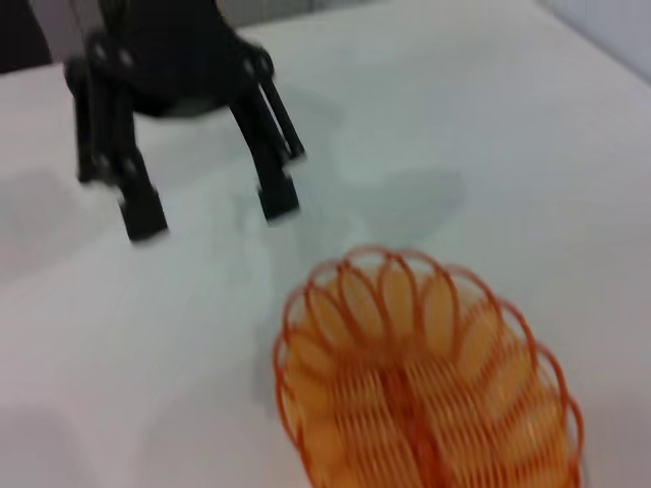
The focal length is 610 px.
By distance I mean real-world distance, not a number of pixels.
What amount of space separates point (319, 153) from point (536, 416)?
0.942ft

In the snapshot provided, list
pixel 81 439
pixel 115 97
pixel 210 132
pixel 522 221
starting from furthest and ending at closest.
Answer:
pixel 210 132 > pixel 522 221 > pixel 81 439 > pixel 115 97

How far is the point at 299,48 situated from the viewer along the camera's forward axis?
64.0 cm

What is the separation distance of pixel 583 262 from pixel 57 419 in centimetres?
34.1

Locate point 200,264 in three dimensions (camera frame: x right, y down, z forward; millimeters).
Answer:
(-92, 13, 433)

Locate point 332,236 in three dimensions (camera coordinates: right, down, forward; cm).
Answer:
(0.0, -0.7, 44.7)

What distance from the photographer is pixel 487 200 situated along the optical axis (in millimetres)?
463

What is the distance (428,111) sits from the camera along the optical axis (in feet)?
1.80

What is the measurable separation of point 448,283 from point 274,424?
0.13 meters

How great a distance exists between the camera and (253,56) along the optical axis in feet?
0.89

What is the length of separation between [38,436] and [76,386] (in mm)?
34

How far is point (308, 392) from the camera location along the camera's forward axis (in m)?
0.32

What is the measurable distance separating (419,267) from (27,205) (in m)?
0.31

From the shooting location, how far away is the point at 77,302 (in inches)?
16.26

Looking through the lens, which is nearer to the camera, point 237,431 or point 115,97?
point 115,97

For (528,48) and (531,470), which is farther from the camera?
(528,48)

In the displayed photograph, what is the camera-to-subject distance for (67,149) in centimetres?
53.4

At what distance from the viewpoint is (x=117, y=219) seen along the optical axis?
46.9 centimetres

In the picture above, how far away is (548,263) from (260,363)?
0.20 metres

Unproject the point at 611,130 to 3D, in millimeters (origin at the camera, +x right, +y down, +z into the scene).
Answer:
(230, -95, 511)

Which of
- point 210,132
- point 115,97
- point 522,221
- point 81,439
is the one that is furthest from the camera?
point 210,132

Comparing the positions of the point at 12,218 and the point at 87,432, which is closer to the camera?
the point at 87,432

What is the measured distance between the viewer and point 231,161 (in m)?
0.52
